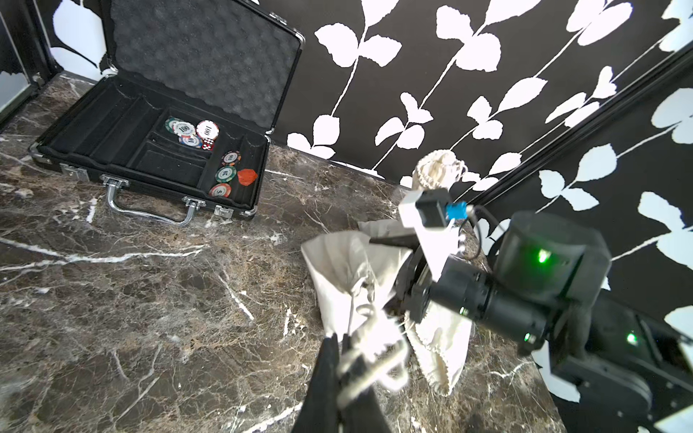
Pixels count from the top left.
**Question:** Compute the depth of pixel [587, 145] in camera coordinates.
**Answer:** Pixel [587, 145] has a depth from the camera of 27.6 in.

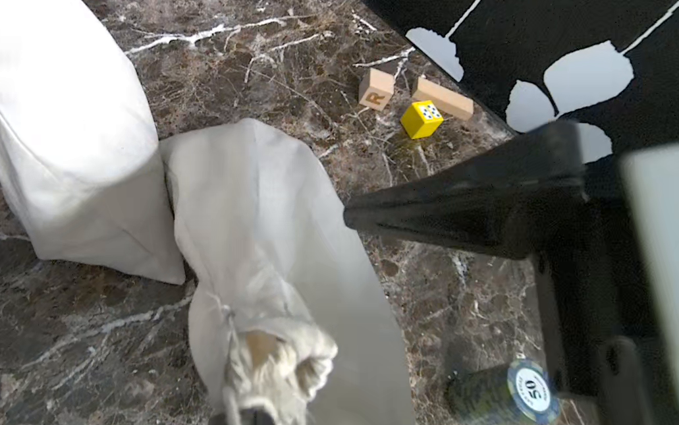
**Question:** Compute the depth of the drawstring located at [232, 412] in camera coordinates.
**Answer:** The drawstring located at [232, 412] has a depth from the camera of 3.5 in.

